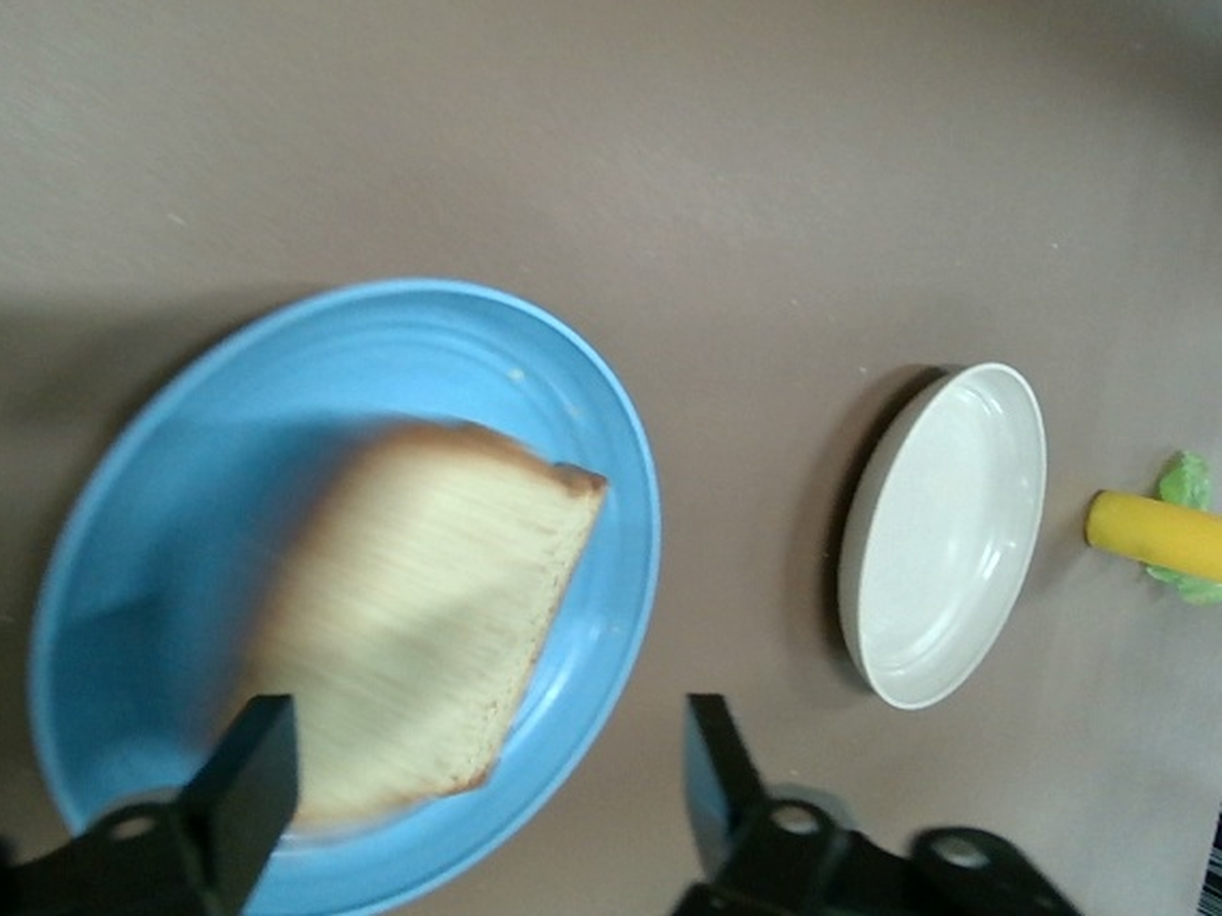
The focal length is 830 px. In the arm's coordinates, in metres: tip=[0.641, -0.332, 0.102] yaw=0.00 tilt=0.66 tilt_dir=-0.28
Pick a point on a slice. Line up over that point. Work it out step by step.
Slice: pixel (424, 574)
Spot straight below the gripper: (368, 616)
Offset right in the image ≈ 0.014 m
Offset up in the image ≈ 0.009 m
Image right, in the arm's axes = (cos(yaw), sin(yaw)) = (cos(0.00), sin(0.00)) = (1.000, 0.000)
Image up, in the arm's axes = (-sin(yaw), cos(yaw)) = (0.000, 1.000)
Move = offset right × image right + offset up × image up = 0.014 × (1.000, 0.000) + 0.009 × (0.000, 1.000) = (0.014, 0.009) m
Target = tip + move = (0.641, -0.332) + (0.014, 0.009) = (0.655, -0.323) m
Distance to move = √(0.014² + 0.009²) = 0.017 m
Lined up before the move (within 0.02 m)? 0.017 < 0.02, so yes
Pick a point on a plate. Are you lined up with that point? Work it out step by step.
Plate: pixel (944, 521)
Spot straight below the gripper: (368, 616)
Offset right in the image ≈ 0.387 m
Offset up in the image ≈ -0.091 m (measured parallel to the ground, though from here the point appears above the landing spot)
Image right, in the arm's axes = (cos(yaw), sin(yaw)) = (cos(0.00), sin(0.00)) = (1.000, 0.000)
Image up, in the arm's axes = (-sin(yaw), cos(yaw)) = (0.000, 1.000)
Move = offset right × image right + offset up × image up = 0.387 × (1.000, 0.000) + (-0.091) × (0.000, 1.000) = (0.387, -0.091) m
Target = tip + move = (0.641, -0.332) + (0.387, -0.091) = (1.028, -0.423) m
Distance to move = √(0.387² + (-0.091)²) = 0.398 m
Lined up (within 0.02 m)? 0.398 ≥ 0.02, so no
